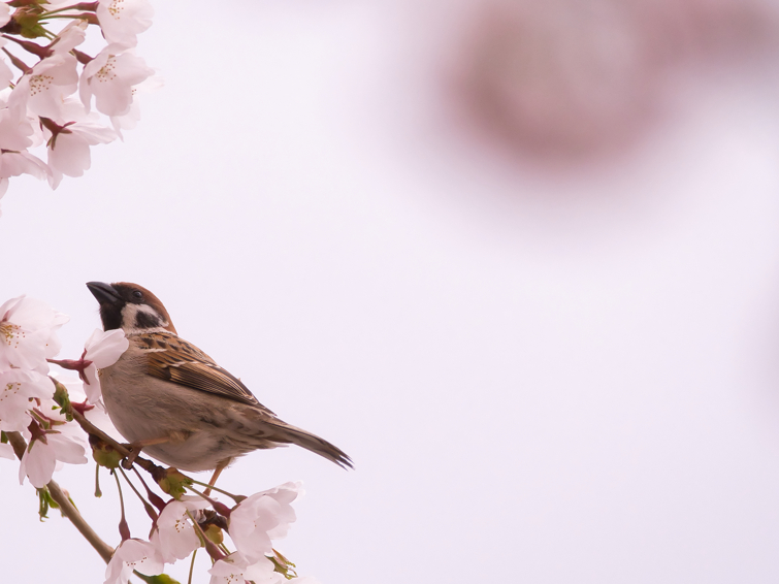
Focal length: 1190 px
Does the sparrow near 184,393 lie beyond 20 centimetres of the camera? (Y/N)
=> Y
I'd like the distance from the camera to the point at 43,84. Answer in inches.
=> That's 16.6 inches.
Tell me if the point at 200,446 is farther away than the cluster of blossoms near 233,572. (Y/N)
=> Y
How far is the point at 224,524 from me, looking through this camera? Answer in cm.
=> Depth: 44.3 centimetres.
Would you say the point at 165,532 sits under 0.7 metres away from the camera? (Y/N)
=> Y
